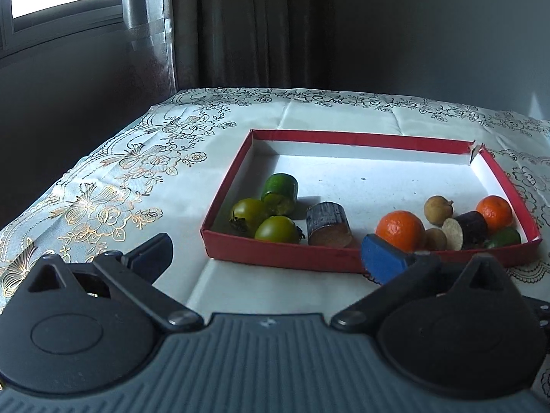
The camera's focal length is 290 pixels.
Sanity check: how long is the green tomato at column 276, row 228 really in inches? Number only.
1.3

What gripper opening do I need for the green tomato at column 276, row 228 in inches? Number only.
0.8

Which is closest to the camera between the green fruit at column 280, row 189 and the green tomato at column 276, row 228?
green tomato

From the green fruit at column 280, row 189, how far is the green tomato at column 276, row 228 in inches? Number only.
2.1

